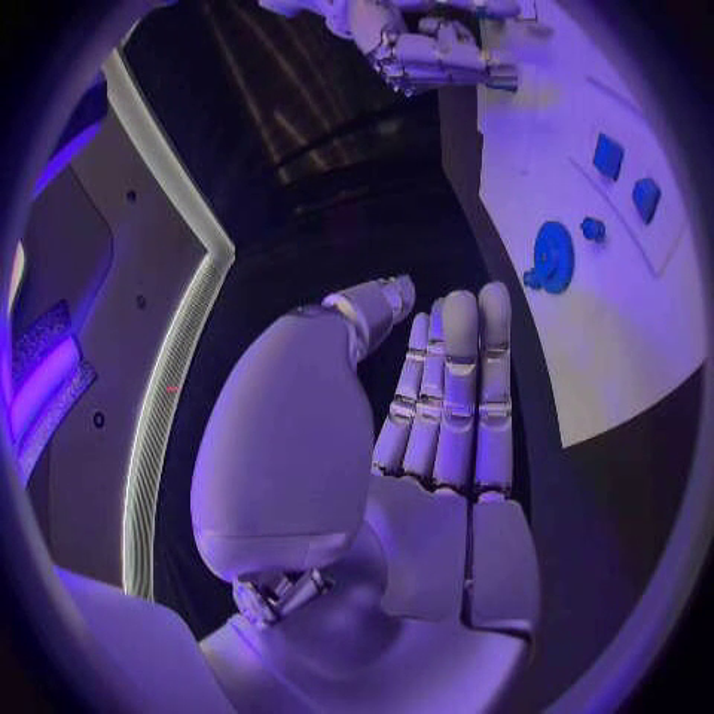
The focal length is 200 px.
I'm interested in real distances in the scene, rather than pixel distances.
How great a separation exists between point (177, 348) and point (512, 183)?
157.0cm

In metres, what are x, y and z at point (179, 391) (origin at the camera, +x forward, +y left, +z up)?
(0.949, 1.112, -0.169)

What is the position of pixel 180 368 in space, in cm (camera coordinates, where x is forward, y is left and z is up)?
(97.4, 111.8, -5.2)

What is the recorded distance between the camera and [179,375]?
96.1 centimetres

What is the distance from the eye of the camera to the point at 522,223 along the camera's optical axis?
0.176 m

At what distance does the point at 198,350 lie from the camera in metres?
1.068

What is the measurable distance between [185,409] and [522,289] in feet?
4.842

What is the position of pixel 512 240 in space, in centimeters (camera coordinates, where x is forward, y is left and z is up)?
(21.3, -21.2, 13.0)

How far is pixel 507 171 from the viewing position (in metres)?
0.173

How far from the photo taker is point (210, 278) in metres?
1.192

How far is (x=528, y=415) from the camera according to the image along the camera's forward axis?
0.221 metres

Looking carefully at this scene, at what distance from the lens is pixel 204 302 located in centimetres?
114.7

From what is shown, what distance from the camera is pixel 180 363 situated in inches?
38.49

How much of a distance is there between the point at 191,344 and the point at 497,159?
1.551m

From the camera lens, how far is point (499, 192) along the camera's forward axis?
215 millimetres
